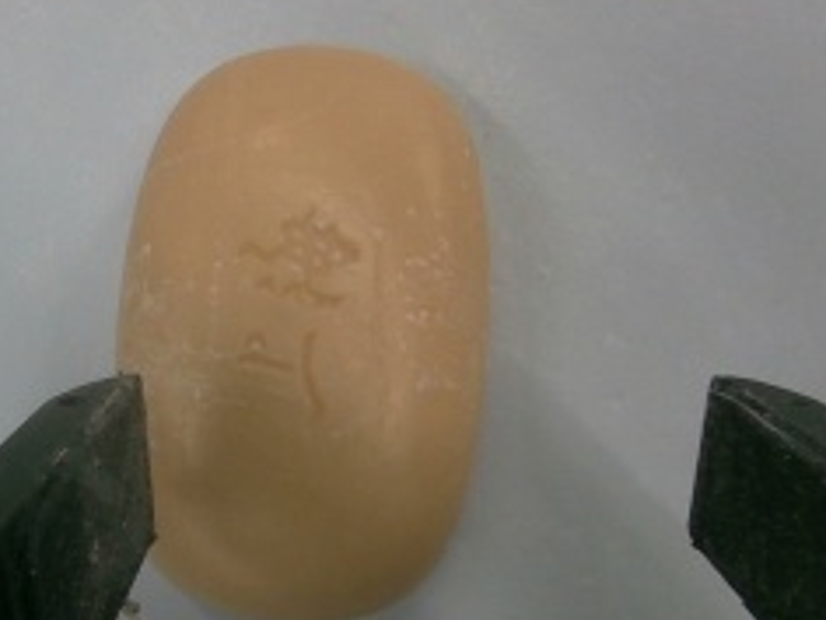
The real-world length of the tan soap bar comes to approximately nine centimetres.
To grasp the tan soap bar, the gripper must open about five centimetres.
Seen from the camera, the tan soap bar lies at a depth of eleven centimetres.
